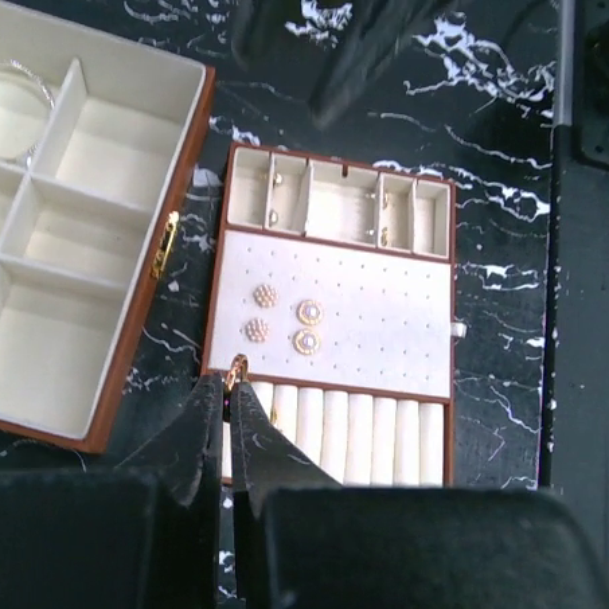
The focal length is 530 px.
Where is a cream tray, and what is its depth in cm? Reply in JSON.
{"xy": [332, 292], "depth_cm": 32.5}
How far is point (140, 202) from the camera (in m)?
0.340
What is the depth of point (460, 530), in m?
0.032
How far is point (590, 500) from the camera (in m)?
0.336
